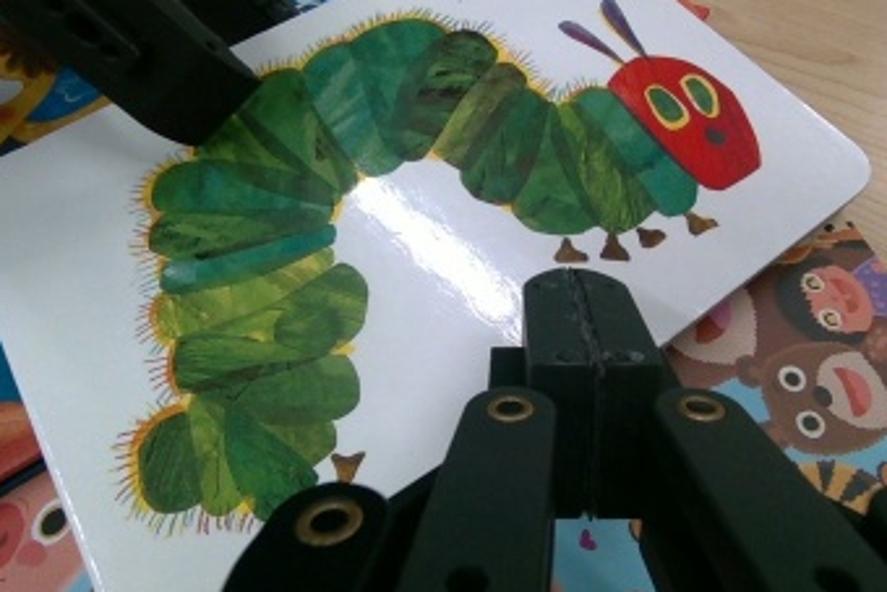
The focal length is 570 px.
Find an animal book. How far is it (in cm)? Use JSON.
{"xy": [507, 123], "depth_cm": 13.1}
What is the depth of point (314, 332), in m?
0.100
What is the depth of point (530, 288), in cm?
9.1
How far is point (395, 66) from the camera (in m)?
0.149
